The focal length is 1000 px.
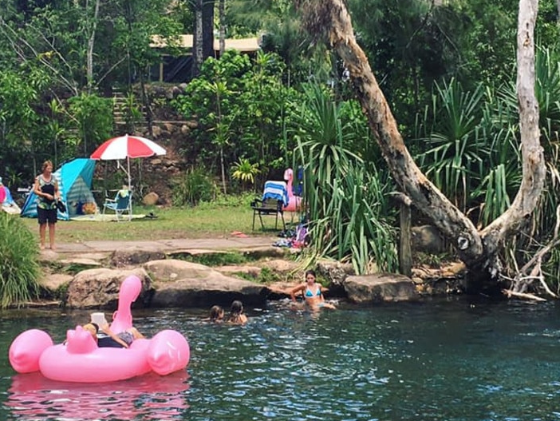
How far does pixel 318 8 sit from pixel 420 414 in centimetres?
804

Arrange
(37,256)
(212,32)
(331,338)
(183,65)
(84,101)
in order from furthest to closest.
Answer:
(183,65)
(212,32)
(84,101)
(37,256)
(331,338)

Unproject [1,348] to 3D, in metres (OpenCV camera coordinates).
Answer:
(-3.48, 1.73, 12.79)

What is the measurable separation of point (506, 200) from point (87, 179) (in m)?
11.3

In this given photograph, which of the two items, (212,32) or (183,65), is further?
(183,65)

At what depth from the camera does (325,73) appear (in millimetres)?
23277

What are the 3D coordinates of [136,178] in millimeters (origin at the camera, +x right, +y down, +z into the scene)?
(-3802, -852, 26805)

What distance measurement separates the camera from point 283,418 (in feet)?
31.8

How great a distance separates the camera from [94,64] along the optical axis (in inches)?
1142

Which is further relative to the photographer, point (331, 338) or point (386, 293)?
point (386, 293)

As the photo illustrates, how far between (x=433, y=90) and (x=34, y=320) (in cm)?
920

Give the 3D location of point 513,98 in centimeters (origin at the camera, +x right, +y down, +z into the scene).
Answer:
(423, -203, 1793)

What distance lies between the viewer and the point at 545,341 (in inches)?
518

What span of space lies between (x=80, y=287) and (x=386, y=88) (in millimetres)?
7974

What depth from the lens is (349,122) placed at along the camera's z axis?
1876 centimetres

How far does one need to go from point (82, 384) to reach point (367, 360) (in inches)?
132

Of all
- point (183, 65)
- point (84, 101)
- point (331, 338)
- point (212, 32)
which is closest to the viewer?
point (331, 338)

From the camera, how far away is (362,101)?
53.3 feet

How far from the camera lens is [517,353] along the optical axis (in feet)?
41.0

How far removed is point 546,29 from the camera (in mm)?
22034

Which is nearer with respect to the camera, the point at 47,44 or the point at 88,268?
the point at 88,268

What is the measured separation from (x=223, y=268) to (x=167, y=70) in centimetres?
2279

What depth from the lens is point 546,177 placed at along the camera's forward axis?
1723 cm
